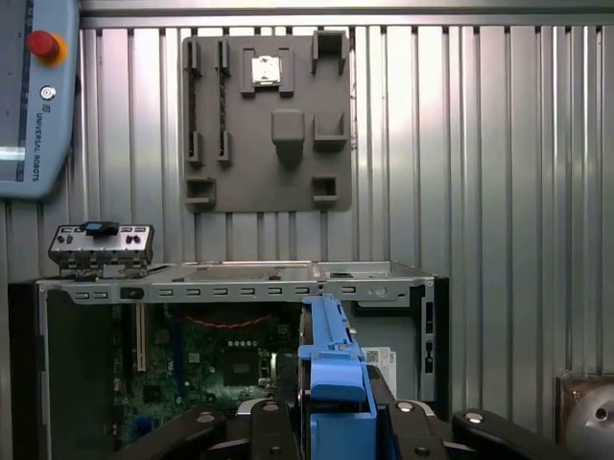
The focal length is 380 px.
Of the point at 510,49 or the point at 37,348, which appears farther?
the point at 510,49

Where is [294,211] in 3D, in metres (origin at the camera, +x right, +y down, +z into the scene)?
(-0.016, -0.030, 0.478)

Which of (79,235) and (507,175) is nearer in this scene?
(79,235)

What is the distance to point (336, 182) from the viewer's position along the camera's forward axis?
0.438m

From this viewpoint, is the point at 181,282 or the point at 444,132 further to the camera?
the point at 444,132

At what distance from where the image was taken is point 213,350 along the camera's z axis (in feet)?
1.521

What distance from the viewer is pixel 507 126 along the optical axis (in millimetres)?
486

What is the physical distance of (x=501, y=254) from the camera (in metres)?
0.488

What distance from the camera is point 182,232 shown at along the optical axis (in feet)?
1.574

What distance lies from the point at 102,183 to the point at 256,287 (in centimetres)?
29.7

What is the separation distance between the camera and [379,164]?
0.483 metres

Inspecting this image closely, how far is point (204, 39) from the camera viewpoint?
0.465 meters

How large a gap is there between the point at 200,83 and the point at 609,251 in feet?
1.866

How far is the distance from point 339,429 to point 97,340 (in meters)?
0.401

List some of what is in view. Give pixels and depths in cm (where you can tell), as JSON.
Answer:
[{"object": "grey fixture plate", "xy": [269, 120]}, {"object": "metal bracket", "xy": [100, 245], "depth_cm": 34.4}, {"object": "teach pendant", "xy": [34, 97], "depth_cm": 43.6}, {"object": "disk", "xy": [331, 369], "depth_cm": 12.4}]

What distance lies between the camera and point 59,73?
437 millimetres

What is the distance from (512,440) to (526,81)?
518 millimetres

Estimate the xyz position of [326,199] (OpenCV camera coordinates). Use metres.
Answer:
(0.022, -0.040, 0.436)
